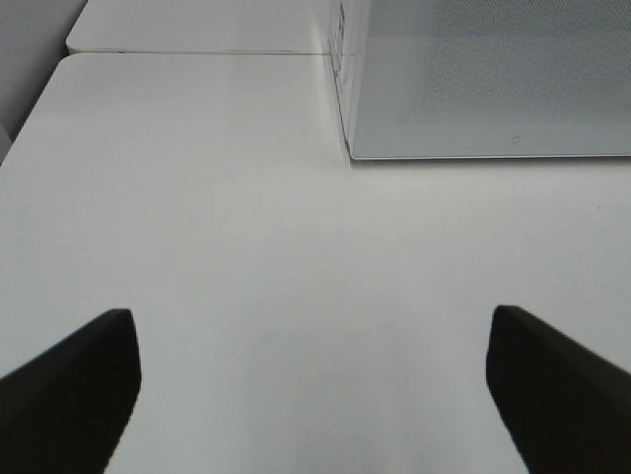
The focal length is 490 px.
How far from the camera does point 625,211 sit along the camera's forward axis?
1.606ft

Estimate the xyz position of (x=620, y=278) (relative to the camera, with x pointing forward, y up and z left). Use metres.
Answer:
(0.434, -0.056, -0.271)

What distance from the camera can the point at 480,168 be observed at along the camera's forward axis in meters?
0.532

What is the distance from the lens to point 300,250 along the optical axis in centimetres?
45.3

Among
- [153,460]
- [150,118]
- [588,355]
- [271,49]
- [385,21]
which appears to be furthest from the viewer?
[271,49]

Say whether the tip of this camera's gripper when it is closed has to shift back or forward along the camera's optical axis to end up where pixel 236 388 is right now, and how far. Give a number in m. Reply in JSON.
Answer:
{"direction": "forward", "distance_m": 0.241}

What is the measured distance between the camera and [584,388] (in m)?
0.084

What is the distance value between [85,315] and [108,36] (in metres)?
0.481

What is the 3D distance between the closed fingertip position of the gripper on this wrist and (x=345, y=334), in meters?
0.283

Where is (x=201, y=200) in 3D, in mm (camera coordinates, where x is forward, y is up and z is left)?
(495, 15, 114)

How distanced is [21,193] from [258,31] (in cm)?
41.0

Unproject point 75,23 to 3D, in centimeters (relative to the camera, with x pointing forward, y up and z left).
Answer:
(74.6, 29.2, 36.2)

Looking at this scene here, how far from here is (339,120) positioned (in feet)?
1.936

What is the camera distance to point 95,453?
9.9 cm

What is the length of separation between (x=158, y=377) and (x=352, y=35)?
0.346m

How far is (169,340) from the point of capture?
388 millimetres

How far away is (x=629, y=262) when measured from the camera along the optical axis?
0.447 metres

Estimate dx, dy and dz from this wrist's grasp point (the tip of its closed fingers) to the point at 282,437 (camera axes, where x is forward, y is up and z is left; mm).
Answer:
(218, -122, 21)

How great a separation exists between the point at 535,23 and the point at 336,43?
25.1 centimetres

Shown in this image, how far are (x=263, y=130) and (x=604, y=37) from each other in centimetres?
35.0

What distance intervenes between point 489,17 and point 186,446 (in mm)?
408

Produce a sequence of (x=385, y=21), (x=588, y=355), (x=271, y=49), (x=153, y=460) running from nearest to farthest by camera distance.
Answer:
(x=588, y=355), (x=153, y=460), (x=385, y=21), (x=271, y=49)

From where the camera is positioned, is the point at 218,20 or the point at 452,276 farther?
the point at 218,20

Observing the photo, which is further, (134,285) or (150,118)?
(150,118)

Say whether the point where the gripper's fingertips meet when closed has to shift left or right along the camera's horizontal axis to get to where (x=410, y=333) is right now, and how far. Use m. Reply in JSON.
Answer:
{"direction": "right", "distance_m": 0.079}

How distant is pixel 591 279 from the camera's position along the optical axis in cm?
43.4
